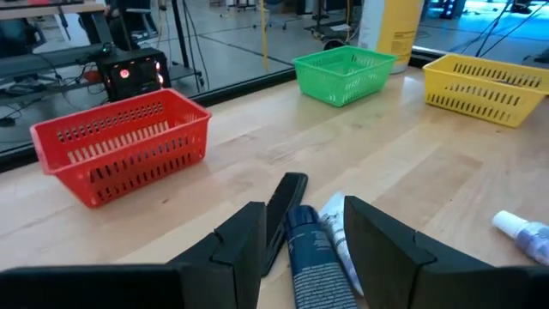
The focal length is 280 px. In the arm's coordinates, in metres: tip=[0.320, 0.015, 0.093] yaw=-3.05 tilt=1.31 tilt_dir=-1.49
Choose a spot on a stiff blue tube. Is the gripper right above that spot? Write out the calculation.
Stiff blue tube: at (310, 257)
Spot straight below the gripper: below the image
Error right in the image ≈ 0.017 m
Error up in the image ≈ 0.039 m
Image right, in the arm's axes = (cos(yaw), sin(yaw)) = (cos(-3.05), sin(-3.05)) = (-0.996, -0.091)
Image up, in the arm's axes = (-sin(yaw), cos(yaw)) = (0.091, -0.996)
Move = error right × image right + error up × image up = 0.017 × (-0.996, -0.091) + 0.039 × (0.091, -0.996) = (-0.013, -0.040) m
Target = tip + move = (0.320, 0.015) + (-0.013, -0.040) = (0.307, -0.025) m
Length of the move = √((-0.013)² + (-0.040)²) = 0.042 m
Lined up (within 0.02 m)? 0.042 ≥ 0.02, so no
